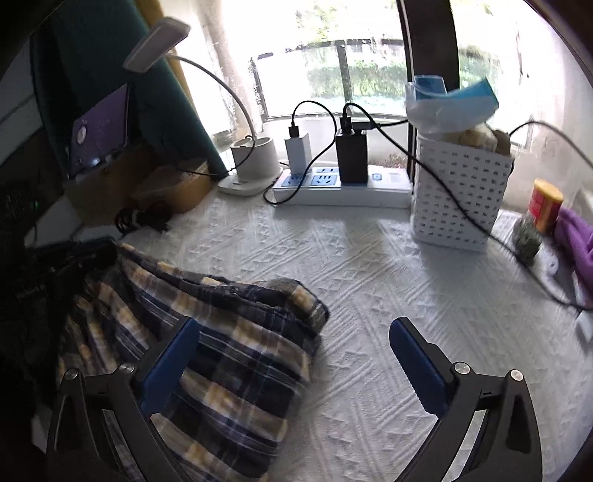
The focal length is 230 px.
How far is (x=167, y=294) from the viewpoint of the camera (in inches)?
6.44

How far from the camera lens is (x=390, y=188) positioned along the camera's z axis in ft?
0.86

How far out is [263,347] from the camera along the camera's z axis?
13.0 cm

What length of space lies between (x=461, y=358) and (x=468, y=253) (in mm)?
121

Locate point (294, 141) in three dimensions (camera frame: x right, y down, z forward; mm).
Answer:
(1, -159, 296)

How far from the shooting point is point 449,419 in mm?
37

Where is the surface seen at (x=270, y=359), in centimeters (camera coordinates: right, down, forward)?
(-1.4, 6.2, 12.5)

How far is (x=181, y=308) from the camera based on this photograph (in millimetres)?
157

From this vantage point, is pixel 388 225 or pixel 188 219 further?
pixel 188 219

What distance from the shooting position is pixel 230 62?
1288mm

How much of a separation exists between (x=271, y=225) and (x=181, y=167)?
241 mm

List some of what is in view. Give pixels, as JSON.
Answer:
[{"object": "red-and-yellow can", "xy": [545, 204]}]

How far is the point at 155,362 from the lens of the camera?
6.5 cm

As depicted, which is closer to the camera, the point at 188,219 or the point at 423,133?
the point at 423,133

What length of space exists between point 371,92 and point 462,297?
1755 millimetres

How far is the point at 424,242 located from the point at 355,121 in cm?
16.3

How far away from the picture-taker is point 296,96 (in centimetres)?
154.5

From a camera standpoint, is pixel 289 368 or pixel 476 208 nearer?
pixel 289 368
